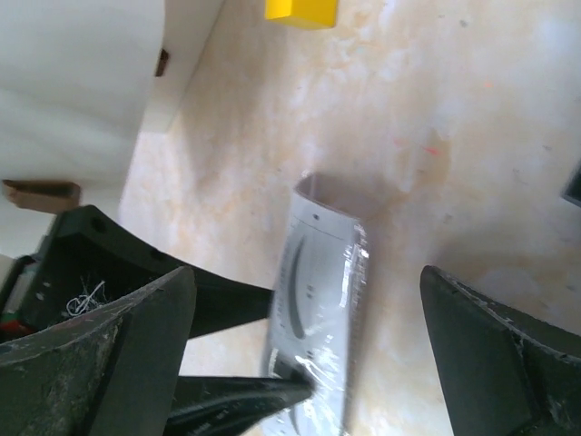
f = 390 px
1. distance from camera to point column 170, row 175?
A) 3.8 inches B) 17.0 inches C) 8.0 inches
B
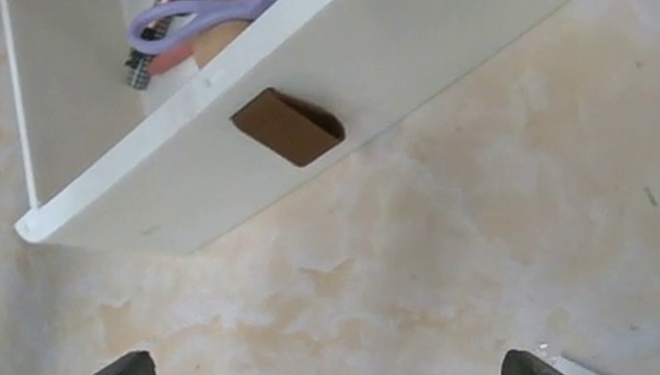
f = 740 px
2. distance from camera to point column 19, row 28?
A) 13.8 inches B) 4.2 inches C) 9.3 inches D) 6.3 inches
A
